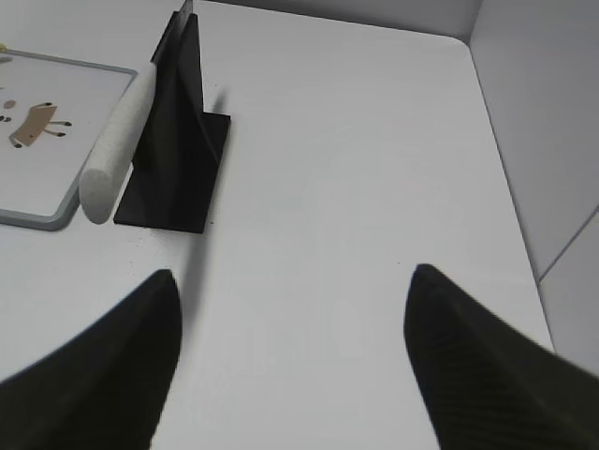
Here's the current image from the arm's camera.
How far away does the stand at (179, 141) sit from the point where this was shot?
Somewhere near 402 millimetres.
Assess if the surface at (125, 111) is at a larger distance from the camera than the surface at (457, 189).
no
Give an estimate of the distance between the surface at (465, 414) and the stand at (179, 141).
Looks like 357 millimetres.
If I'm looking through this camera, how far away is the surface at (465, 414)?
Depth: 88 millimetres.
